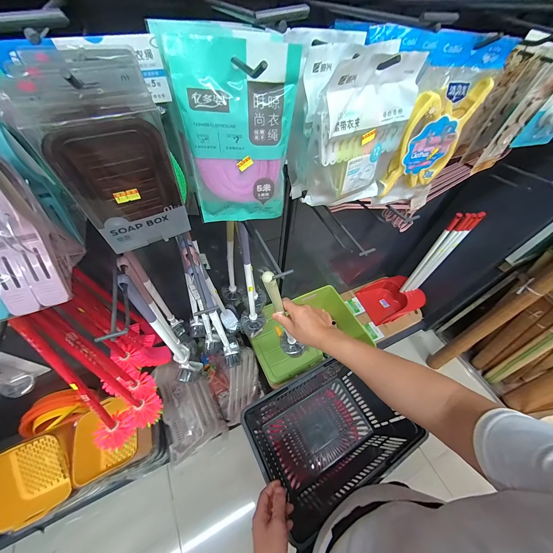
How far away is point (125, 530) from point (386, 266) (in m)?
2.161

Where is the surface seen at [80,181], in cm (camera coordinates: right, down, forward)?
(-17.0, -8.2, 20.3)

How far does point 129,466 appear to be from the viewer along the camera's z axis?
2.762 ft

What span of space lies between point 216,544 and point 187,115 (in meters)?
1.707

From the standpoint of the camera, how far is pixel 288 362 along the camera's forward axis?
104.4cm

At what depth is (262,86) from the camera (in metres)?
0.262

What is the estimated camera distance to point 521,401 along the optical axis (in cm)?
148.2

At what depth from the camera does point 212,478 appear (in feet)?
4.108

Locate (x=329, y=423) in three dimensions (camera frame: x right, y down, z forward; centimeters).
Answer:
(21.1, 58.2, 92.8)

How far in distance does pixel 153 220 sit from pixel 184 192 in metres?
0.133

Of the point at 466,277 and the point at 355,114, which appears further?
the point at 466,277

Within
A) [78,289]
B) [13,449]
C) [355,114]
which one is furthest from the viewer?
[13,449]

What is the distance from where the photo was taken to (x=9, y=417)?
96.0 centimetres

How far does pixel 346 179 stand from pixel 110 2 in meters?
0.389

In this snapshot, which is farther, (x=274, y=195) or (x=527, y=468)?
(x=274, y=195)

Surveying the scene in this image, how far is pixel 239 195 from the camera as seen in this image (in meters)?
0.360

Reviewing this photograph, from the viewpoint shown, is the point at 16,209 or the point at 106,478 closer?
the point at 16,209

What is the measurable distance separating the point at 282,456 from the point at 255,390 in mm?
304

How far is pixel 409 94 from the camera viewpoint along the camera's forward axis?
0.994 feet

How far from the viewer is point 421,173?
420mm

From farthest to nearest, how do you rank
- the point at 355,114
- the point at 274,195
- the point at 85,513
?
1. the point at 85,513
2. the point at 274,195
3. the point at 355,114

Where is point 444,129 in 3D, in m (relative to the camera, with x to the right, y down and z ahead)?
(0.254, -0.223, 0.355)

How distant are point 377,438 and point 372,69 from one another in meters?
1.002
